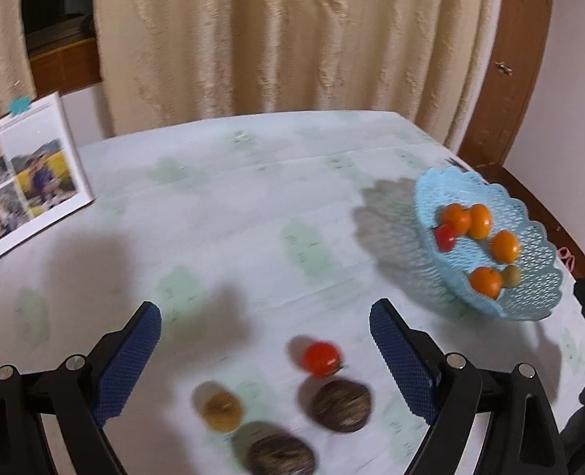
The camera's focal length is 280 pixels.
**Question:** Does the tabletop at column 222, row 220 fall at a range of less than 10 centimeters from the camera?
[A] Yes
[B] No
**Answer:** B

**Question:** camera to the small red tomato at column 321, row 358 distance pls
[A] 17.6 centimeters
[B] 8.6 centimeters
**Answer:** A

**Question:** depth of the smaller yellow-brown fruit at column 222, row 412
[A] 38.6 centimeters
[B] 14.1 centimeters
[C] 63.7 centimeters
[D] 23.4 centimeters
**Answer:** B

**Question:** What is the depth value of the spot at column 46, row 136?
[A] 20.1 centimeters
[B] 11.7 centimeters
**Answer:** A

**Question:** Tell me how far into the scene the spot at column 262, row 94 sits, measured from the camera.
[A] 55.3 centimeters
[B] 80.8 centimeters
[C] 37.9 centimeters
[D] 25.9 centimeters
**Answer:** A

